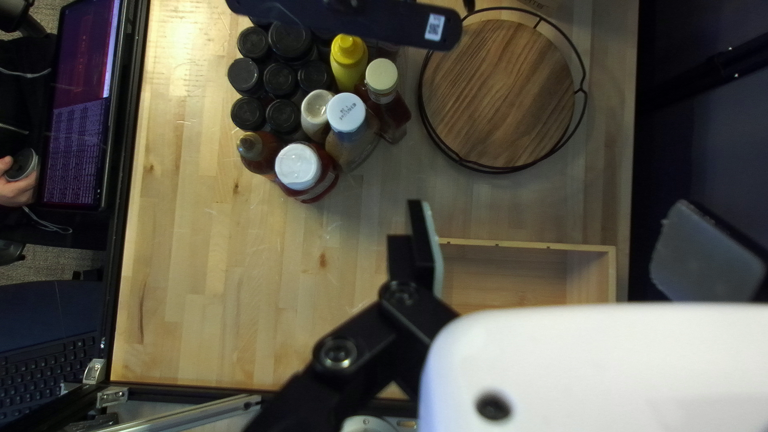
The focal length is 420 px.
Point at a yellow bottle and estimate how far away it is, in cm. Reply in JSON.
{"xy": [348, 47], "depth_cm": 49.8}
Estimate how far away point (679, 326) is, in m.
0.09
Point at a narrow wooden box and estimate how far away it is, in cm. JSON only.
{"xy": [502, 273], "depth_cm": 62.7}
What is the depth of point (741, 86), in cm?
66.0
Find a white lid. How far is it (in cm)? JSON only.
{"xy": [297, 162], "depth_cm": 49.4}
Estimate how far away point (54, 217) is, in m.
0.92
